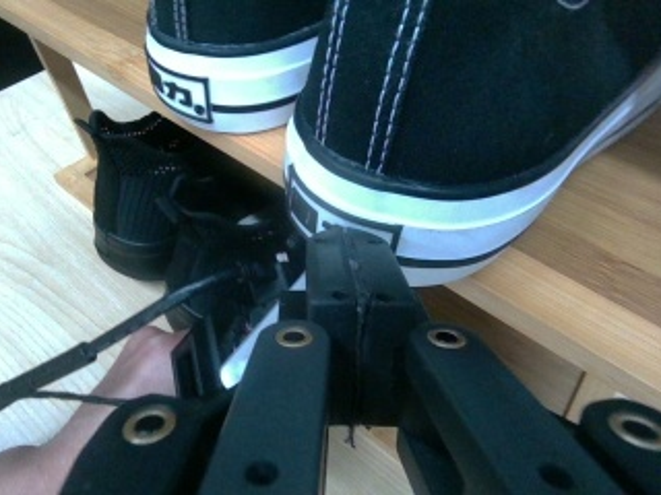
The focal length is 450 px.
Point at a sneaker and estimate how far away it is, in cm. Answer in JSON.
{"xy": [467, 95], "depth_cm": 10.9}
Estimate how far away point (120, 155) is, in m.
0.273
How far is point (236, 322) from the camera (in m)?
0.207
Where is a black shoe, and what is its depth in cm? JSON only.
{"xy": [143, 147], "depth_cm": 27.2}
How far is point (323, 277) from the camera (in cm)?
8.8
